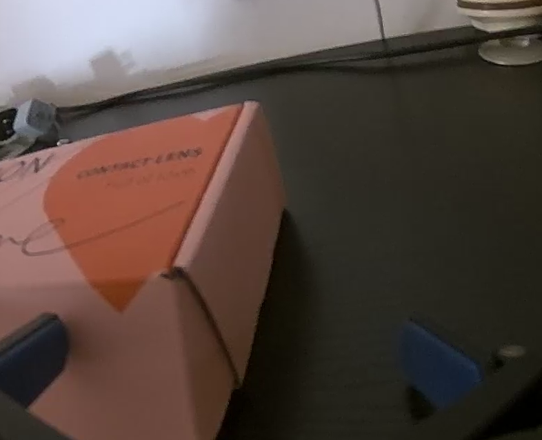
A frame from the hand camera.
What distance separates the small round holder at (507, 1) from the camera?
340 mm

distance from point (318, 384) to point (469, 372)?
80 mm

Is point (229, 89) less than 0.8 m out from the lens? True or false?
true

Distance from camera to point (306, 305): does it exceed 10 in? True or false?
false

